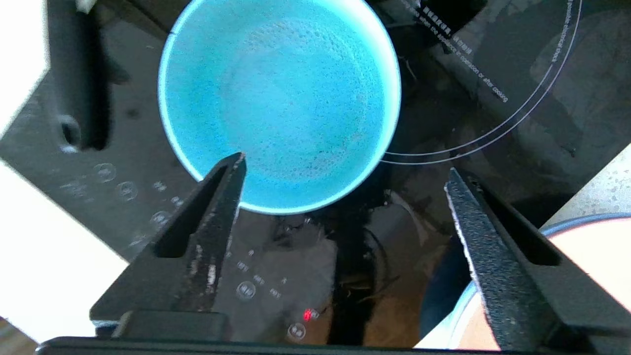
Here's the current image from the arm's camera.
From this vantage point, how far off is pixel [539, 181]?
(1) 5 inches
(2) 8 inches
(2) 8 inches

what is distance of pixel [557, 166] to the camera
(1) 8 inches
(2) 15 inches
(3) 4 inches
(1) 8 inches

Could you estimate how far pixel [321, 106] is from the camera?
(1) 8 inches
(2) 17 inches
(1) 8 inches

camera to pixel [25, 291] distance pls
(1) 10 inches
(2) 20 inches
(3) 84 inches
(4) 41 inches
(1) 10 inches

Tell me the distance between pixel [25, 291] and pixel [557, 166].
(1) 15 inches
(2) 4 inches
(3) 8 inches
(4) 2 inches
(1) 15 inches

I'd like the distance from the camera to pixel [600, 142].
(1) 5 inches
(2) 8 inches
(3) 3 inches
(2) 8 inches

